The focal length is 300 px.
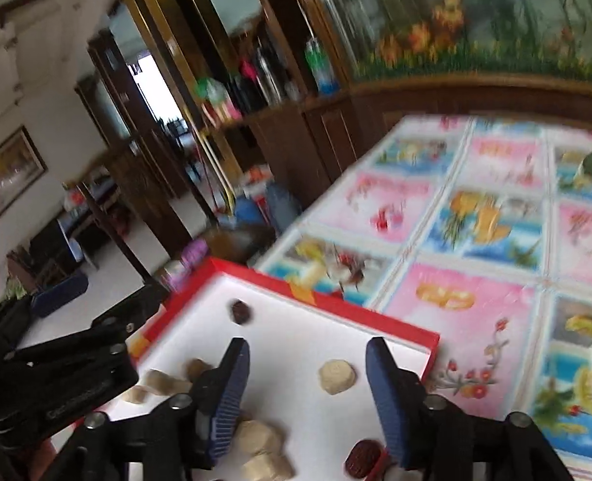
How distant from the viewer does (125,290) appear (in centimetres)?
229.6

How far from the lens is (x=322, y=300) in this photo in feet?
0.805

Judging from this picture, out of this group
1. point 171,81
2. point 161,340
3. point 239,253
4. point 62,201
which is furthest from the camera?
point 62,201

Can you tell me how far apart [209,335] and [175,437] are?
235 mm

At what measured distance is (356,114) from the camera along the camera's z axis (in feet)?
4.477

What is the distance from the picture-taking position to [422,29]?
3.004 feet

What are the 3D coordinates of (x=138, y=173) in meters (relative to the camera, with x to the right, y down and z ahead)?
(-0.602, -0.269, 1.016)

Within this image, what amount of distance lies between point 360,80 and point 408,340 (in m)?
1.389

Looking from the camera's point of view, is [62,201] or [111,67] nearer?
[111,67]

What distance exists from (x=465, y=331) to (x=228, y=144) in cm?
206.5

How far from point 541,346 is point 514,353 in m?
0.025

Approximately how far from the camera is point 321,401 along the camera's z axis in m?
0.194

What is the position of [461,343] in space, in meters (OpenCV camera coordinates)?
(0.126, 0.076, 0.192)

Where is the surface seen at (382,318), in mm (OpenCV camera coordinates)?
(63, 56, 206)

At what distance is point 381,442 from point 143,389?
232 mm

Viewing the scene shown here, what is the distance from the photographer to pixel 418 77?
1.054 meters

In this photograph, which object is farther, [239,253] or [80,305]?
[80,305]

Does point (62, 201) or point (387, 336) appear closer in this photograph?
point (387, 336)

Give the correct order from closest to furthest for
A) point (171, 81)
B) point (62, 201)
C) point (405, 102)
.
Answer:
point (405, 102)
point (171, 81)
point (62, 201)

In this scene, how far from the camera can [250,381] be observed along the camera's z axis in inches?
8.95

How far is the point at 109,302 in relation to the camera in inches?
88.98

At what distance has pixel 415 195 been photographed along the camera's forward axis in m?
0.365

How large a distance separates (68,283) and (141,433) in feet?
0.569
